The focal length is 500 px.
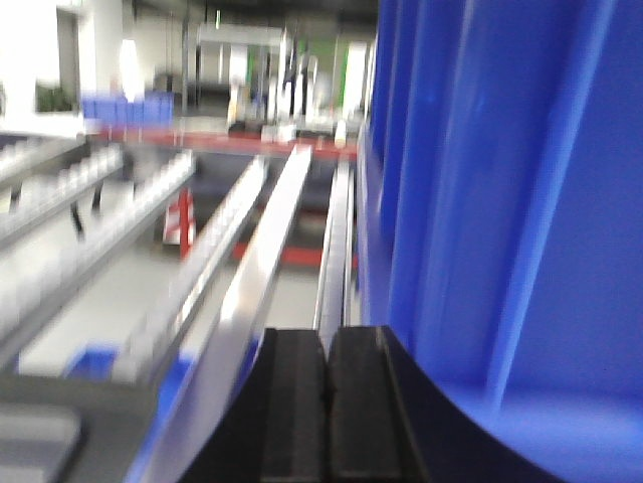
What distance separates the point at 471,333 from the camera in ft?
0.630

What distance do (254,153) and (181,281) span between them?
1.558 feet

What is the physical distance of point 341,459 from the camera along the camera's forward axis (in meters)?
0.071

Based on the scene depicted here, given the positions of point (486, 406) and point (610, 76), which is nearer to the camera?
point (610, 76)

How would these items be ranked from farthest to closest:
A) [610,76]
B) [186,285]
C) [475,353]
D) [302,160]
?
[302,160], [186,285], [475,353], [610,76]

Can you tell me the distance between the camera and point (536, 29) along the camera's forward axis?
149 millimetres

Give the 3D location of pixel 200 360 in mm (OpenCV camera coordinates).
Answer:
(-88, 100, 364)

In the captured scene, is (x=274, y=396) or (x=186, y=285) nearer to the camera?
(x=274, y=396)

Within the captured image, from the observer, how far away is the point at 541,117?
0.157 m

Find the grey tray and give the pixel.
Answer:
(40, 443)

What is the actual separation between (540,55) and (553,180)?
0.038 m

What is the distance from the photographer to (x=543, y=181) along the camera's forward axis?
16.0 centimetres

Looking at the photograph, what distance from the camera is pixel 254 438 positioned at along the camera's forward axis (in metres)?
0.075

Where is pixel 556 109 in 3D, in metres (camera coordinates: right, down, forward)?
(0.072, -0.035, 0.154)

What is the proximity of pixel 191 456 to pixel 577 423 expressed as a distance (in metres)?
0.201

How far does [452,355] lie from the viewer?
0.642 feet

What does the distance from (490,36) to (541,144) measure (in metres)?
0.038

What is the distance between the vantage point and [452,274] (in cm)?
18.1
